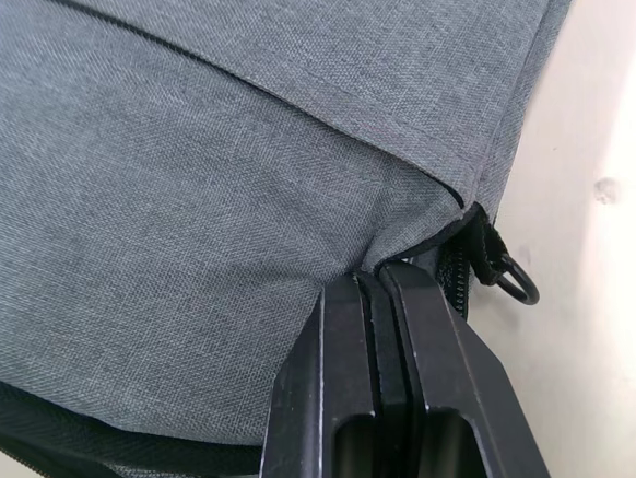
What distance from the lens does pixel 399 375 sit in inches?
2.42

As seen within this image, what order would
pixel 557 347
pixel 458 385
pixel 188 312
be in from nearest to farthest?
1. pixel 458 385
2. pixel 188 312
3. pixel 557 347

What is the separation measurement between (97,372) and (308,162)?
6.0 centimetres

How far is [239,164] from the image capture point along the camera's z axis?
9.4 cm

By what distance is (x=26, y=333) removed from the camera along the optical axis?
0.277 feet

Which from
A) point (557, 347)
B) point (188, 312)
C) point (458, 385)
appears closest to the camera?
point (458, 385)

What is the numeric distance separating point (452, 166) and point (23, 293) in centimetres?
9.1

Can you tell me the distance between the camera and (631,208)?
11.5 cm

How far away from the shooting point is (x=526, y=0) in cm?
10.5

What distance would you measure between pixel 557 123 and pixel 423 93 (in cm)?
5.9

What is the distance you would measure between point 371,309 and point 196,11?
3.00 inches

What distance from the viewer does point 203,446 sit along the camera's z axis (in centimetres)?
8.4

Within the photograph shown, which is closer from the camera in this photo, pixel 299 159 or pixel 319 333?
pixel 319 333

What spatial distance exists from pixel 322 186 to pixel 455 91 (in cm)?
3.6

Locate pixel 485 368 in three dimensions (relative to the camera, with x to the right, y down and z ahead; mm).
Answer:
(24, 18, 61)

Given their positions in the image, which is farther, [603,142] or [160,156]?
[603,142]

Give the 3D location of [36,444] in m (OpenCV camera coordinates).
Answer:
(-0.052, 0.038, 0.081)

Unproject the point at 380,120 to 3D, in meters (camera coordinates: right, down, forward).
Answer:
(0.013, -0.025, 0.092)

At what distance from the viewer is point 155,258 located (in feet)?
0.288

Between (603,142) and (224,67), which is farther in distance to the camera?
(603,142)

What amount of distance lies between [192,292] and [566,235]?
0.098 m

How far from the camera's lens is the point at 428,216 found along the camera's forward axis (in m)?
0.092

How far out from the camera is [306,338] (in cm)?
7.0
